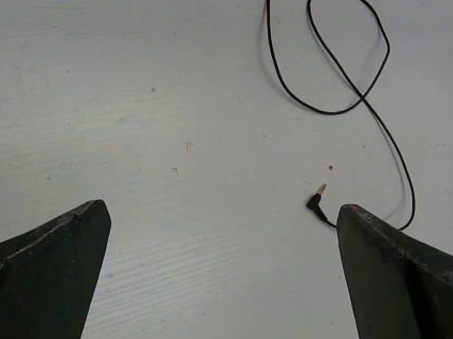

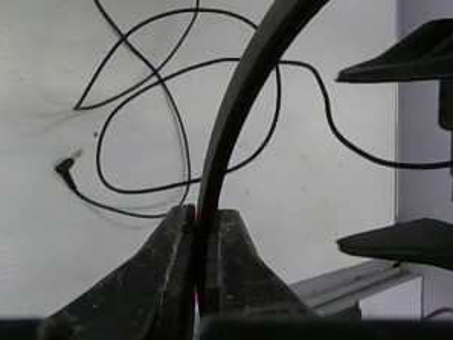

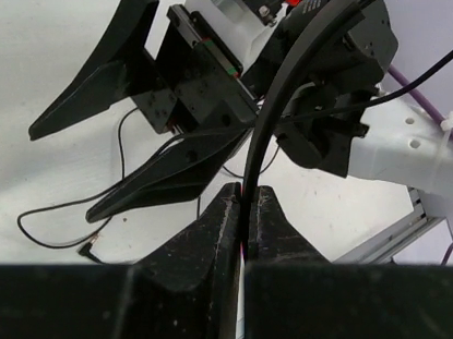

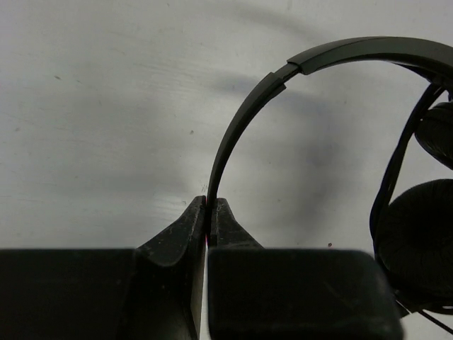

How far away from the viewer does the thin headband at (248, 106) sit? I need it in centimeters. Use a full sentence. Seen from the camera, the thin headband at (248, 106) lies at a depth of 10.8cm.
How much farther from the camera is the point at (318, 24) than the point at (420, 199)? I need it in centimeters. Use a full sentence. Along the optical axis, the point at (318, 24) is offset behind the point at (420, 199) by 6.5cm.
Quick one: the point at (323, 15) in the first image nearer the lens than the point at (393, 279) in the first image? no
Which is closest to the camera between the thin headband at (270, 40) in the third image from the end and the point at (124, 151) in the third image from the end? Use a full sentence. Looking at the thin headband at (270, 40) in the third image from the end and the point at (124, 151) in the third image from the end, what sits nearer the lens is the thin headband at (270, 40) in the third image from the end.
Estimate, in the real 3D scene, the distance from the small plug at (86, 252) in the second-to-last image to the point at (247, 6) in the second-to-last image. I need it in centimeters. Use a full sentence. The point at (247, 6) in the second-to-last image lies at a distance from the small plug at (86, 252) in the second-to-last image of about 32.0cm.
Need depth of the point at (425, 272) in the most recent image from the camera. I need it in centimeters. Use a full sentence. The camera is separated from the point at (425, 272) in the most recent image by 14.5cm.
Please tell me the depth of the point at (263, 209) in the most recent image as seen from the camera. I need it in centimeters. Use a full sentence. The point at (263, 209) in the most recent image is at a depth of 24.1cm.
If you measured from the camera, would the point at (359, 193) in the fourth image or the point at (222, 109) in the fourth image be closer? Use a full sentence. Of the point at (359, 193) in the fourth image and the point at (222, 109) in the fourth image, the lower depth value goes to the point at (222, 109) in the fourth image.
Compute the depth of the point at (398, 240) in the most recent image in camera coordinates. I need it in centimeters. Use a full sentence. The point at (398, 240) in the most recent image lies at roughly 15.9cm from the camera.
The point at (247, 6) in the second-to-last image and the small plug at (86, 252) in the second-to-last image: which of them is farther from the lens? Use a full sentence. Of the point at (247, 6) in the second-to-last image and the small plug at (86, 252) in the second-to-last image, the one farther from the camera is the small plug at (86, 252) in the second-to-last image.
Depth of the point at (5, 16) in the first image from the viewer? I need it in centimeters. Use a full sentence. The camera is separated from the point at (5, 16) in the first image by 24.0cm.
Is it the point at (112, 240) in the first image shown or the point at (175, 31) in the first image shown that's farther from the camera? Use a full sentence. From the camera's viewpoint, the farther of the point at (112, 240) in the first image shown and the point at (175, 31) in the first image shown is the point at (175, 31) in the first image shown.
